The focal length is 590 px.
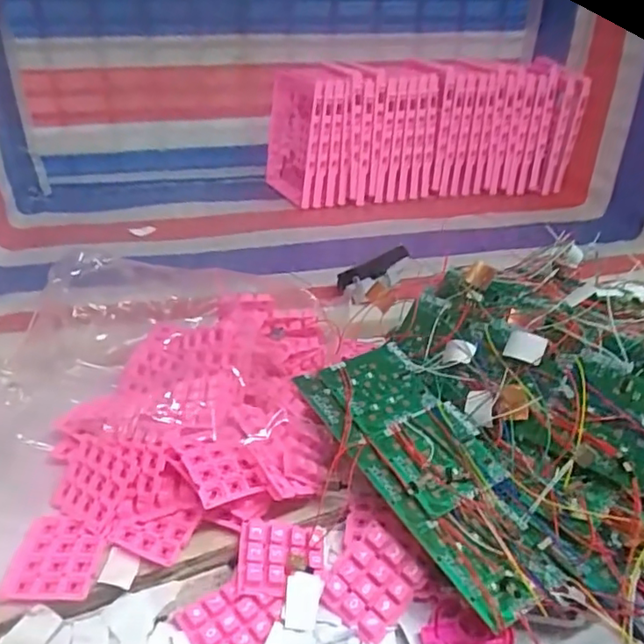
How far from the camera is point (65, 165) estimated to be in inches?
32.35

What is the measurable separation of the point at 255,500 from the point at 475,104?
64.9 cm

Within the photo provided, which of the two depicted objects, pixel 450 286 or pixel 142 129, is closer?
pixel 450 286

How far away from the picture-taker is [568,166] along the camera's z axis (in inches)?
34.41

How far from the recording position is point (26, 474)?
43.5 centimetres

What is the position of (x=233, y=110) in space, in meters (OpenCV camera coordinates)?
(-0.128, -0.306, 0.857)

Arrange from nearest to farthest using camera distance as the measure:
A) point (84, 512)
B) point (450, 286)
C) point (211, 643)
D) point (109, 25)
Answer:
1. point (211, 643)
2. point (84, 512)
3. point (450, 286)
4. point (109, 25)

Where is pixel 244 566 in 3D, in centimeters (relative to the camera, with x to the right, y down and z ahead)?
(-4.9, 15.4, 37.3)

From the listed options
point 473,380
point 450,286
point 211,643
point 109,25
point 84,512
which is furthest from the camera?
point 109,25

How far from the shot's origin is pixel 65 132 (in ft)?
2.625

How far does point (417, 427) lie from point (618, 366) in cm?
14.2

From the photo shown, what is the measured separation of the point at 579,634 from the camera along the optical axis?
37.2cm

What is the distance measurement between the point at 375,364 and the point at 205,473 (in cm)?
16.2

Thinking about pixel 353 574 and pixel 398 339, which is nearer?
pixel 353 574

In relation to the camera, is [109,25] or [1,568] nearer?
[1,568]

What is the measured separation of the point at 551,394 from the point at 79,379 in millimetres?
391

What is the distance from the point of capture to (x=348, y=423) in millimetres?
431

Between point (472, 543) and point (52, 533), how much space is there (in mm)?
268

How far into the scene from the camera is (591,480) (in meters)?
0.383

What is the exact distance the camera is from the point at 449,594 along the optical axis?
371 mm

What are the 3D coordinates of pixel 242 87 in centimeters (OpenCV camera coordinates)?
(-11.2, -33.1, 83.5)

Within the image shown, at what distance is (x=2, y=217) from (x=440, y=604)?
0.658m

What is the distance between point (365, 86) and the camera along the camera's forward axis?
75.4 centimetres
